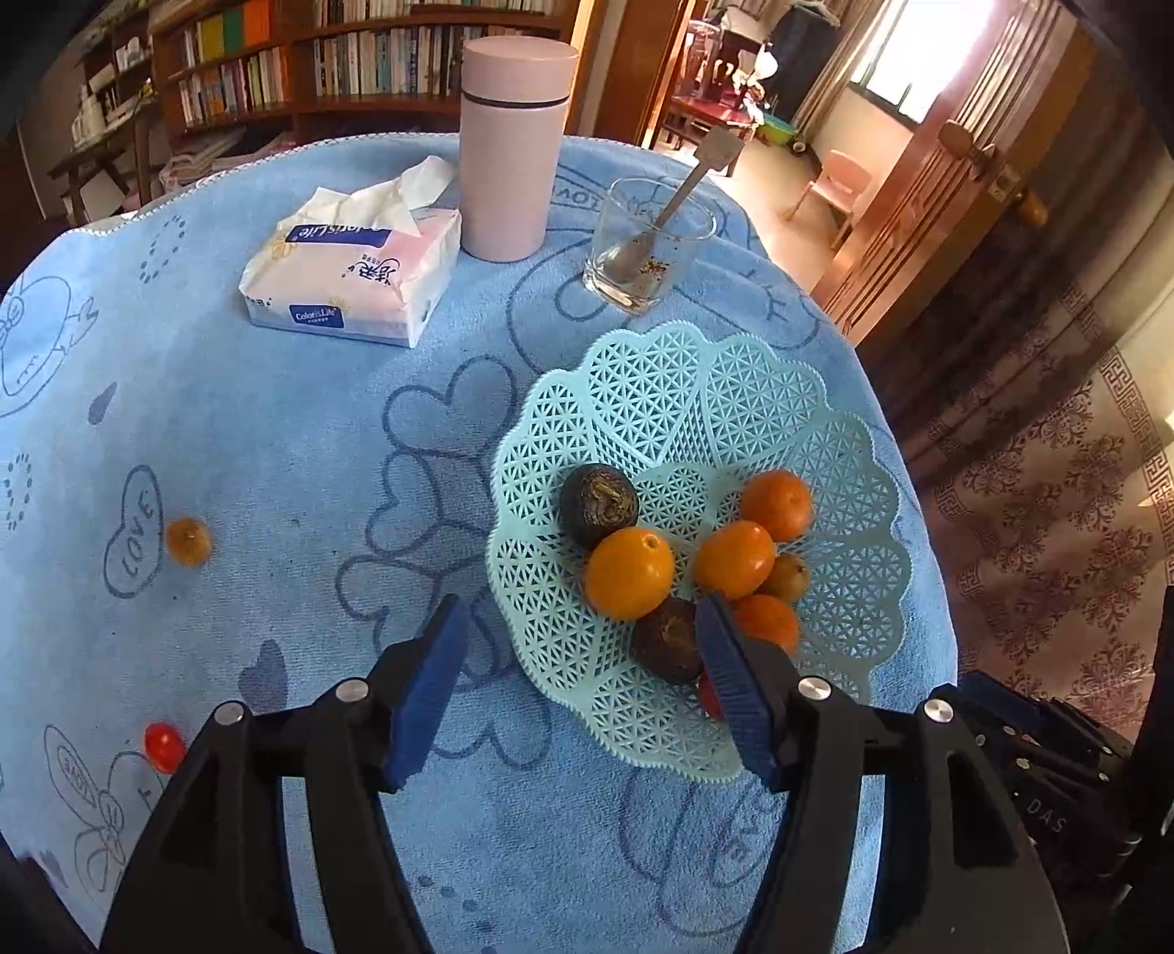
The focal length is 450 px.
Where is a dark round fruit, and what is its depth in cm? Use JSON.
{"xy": [599, 505], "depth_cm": 19.9}
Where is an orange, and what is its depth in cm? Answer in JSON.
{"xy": [629, 573], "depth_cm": 18.0}
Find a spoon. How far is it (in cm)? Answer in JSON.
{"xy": [646, 250], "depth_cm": 24.3}
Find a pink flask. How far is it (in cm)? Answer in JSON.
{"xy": [514, 147], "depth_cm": 20.7}
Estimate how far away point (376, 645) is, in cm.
18.3
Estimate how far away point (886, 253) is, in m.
0.695
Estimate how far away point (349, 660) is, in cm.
17.8
